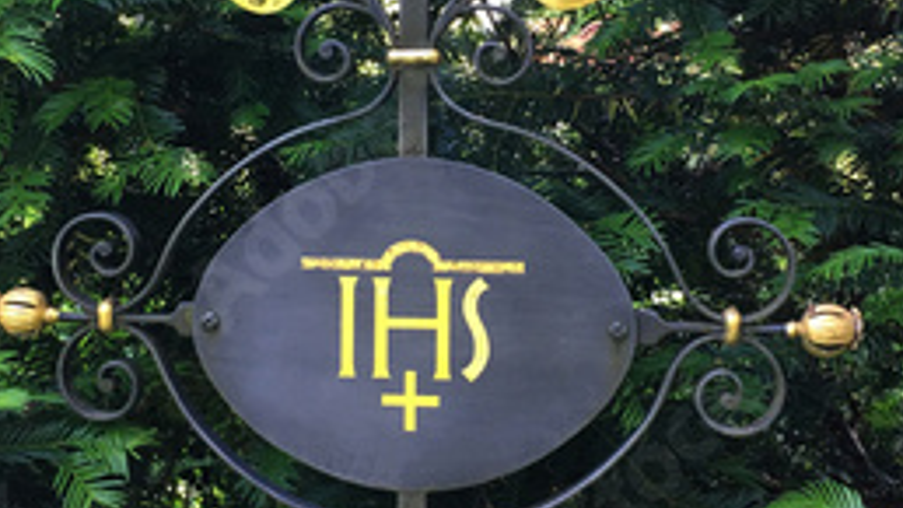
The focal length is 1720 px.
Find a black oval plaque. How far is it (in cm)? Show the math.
Location: (414, 324)
Opposite edges: (197, 317), (631, 334)
Size in the image = √((631 - 197)² + (334 - 317)²) = 434 px
Physical size ≈ 28.9 cm
Depth = focal length · physical size / size in the image = 1720 · 28.9 / 434 = 114.5 cm
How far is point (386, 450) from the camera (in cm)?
114.4
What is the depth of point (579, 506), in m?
1.42
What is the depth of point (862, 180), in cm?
144.1
